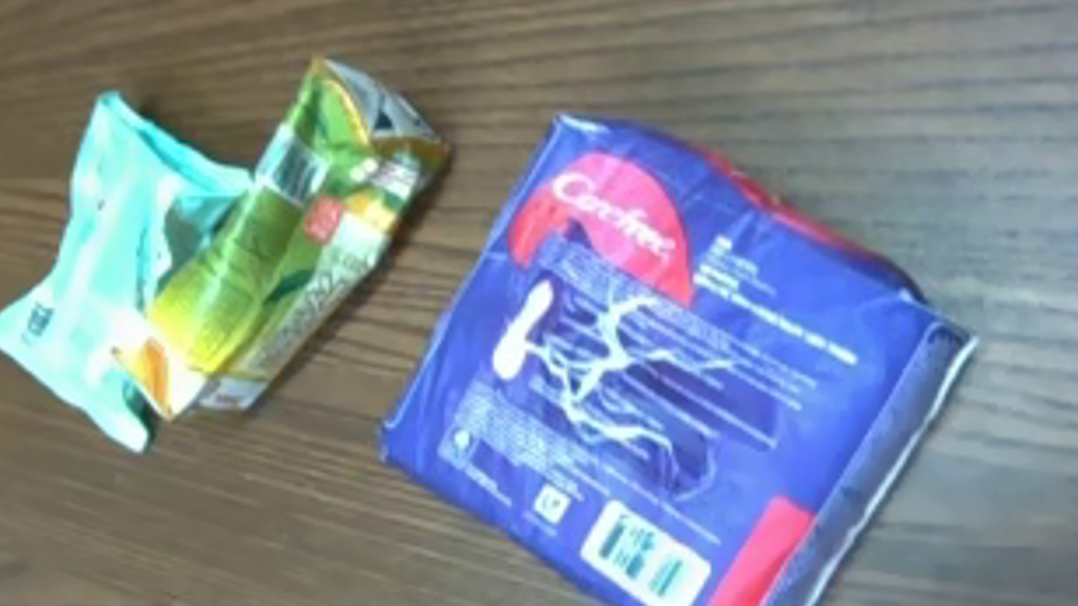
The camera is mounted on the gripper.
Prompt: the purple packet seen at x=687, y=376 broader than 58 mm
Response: Yes.

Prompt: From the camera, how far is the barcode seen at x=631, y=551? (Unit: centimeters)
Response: 31.4 cm.

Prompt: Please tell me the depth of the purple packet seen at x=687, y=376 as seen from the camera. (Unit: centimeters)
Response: 31.1 cm.

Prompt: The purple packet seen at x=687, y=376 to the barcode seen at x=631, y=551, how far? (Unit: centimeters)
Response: 5.1 cm.

